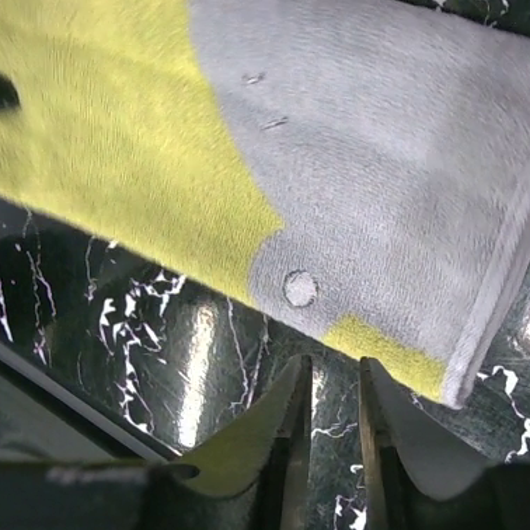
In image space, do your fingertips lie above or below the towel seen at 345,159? The fingertips appear below the towel seen at 345,159 in the photo.
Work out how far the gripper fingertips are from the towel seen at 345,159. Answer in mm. About 86 millimetres straight-line.
